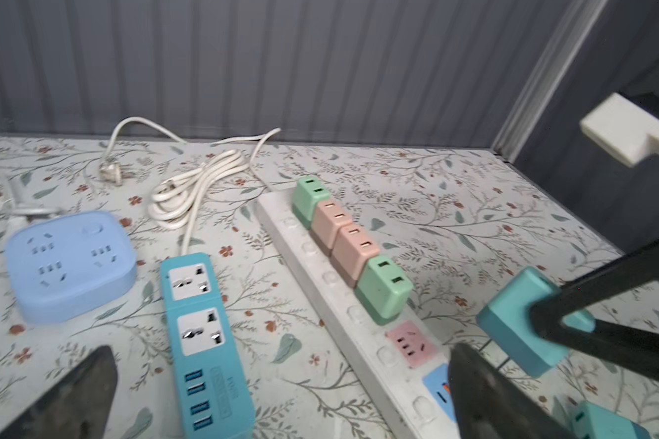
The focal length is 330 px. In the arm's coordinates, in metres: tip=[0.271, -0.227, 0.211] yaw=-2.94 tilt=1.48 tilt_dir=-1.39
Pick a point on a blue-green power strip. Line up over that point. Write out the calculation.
Blue-green power strip: pixel (204, 355)
Going straight down, the gripper lands: below the picture
Offset right in the picture ≈ -0.031 m
Offset up in the picture ≈ 0.101 m
Picture right, in the arm's axes = (cos(yaw), sin(yaw)) = (cos(-2.94), sin(-2.94)) = (-0.980, -0.200)
Picture up, in the arm's axes = (-sin(yaw), cos(yaw)) = (0.200, -0.980)
Move = offset right × picture right + offset up × picture up = -0.031 × (-0.980, -0.200) + 0.101 × (0.200, -0.980) = (0.051, -0.093) m
New position = tip + move = (0.271, -0.227) + (0.051, -0.093) = (0.322, -0.320) m
Length of the move = √(0.051² + (-0.093)²) = 0.106 m
Lined up before moving (within 0.02 m)? 0.106 ≥ 0.02, so no
